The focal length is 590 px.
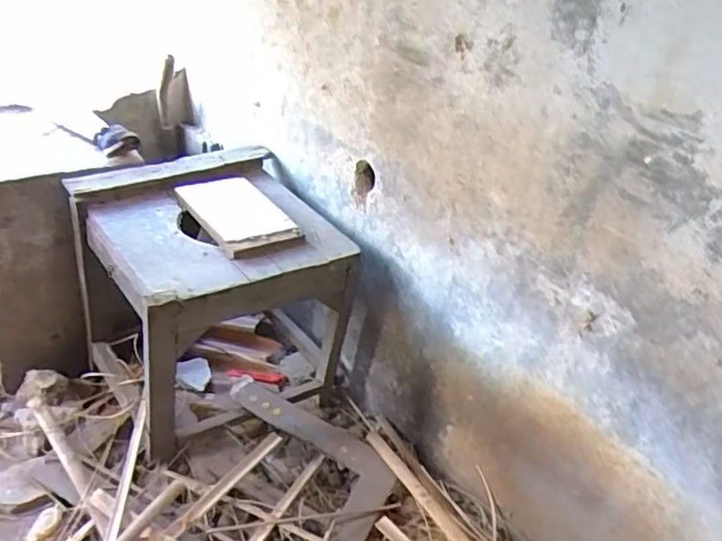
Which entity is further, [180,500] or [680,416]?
[180,500]

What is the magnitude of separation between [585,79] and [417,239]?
423 millimetres

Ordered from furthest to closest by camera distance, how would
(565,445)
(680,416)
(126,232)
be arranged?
1. (126,232)
2. (565,445)
3. (680,416)

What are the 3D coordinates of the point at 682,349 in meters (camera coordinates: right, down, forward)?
(0.424, 0.105, 0.785)

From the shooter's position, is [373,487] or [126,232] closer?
[126,232]

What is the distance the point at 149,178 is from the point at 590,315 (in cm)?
89.7

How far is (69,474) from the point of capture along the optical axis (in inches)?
41.58

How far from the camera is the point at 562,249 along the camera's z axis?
2.922ft

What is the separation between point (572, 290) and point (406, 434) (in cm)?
56.5

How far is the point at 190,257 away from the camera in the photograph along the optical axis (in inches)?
42.31

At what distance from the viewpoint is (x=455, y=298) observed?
1.087 metres

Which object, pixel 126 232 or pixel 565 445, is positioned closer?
pixel 565 445

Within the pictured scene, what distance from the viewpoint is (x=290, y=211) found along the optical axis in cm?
124.7

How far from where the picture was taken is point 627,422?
0.874 metres

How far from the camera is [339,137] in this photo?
123.3 cm

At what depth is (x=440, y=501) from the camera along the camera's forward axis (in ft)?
3.771

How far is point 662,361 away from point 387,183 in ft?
1.885

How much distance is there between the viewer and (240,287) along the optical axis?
1.004m

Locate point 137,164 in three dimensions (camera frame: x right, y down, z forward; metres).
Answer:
(-0.472, -0.224, 1.254)

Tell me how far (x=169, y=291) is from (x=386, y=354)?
0.520 metres

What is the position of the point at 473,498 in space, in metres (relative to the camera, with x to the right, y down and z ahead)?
(0.220, 0.447, 1.164)

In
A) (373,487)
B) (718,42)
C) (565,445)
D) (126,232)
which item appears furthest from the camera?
(373,487)

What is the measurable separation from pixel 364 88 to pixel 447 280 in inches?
16.18
